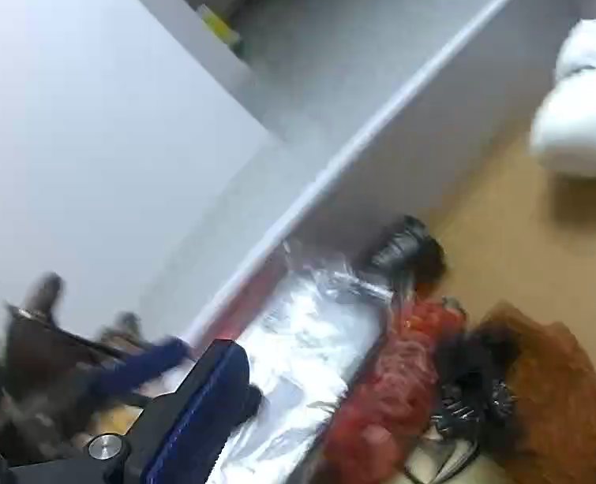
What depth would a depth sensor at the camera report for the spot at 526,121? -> Approx. 38.0 cm
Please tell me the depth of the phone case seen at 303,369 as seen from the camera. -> Approx. 27.8 cm
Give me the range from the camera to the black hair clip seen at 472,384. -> Approx. 22.6 cm
